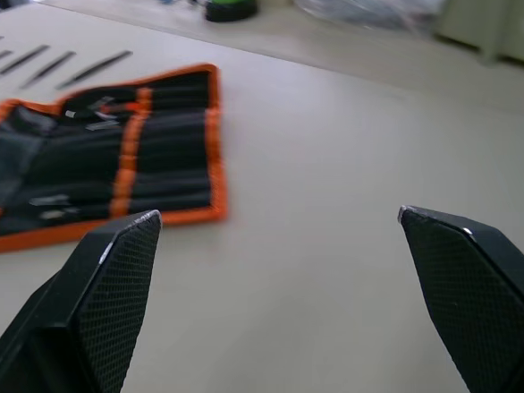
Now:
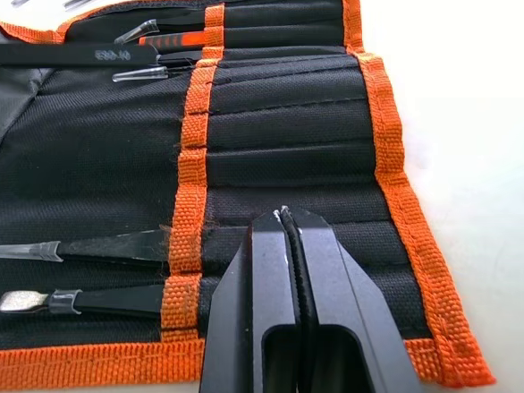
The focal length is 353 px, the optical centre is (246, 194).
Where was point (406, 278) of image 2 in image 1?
[207, 192]
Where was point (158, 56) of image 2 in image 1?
[112, 116]
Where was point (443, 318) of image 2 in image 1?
[217, 203]
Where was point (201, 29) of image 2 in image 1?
[135, 102]
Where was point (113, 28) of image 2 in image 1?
[86, 101]
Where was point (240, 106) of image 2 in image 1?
[150, 136]
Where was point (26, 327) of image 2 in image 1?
[52, 225]
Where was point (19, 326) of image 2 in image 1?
[49, 225]
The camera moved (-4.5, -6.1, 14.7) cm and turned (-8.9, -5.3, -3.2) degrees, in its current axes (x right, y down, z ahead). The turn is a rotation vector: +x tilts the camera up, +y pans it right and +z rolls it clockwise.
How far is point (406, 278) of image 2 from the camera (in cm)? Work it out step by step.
Same point in image 1: (207, 192)
Lens distortion: small
Without the rotation = (207, 192) rotated by (8.9, 5.3, 3.2) degrees = (241, 136)
Shift in x = 241 - 406 = -165 px
Pixels from centre = 241 - 246 = -5 px
Depth = (focal length × move right - pixels from centre × move ahead) / shift = (353 × (-4.5) - (-5) × 14.7) / (-165) = (-1588.5 - (-73.5)) / (-165) = -1515 / (-165) = 9.2 cm
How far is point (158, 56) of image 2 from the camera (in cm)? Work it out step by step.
Same point in image 1: (112, 116)
Lens distortion: small
Without the rotation = (112, 116) rotated by (8.9, 5.3, 3.2) degrees = (149, 53)
Shift in x = 149 - 158 = -9 px, too small to triangulate
Depth by eye ≈ 17.2 cm
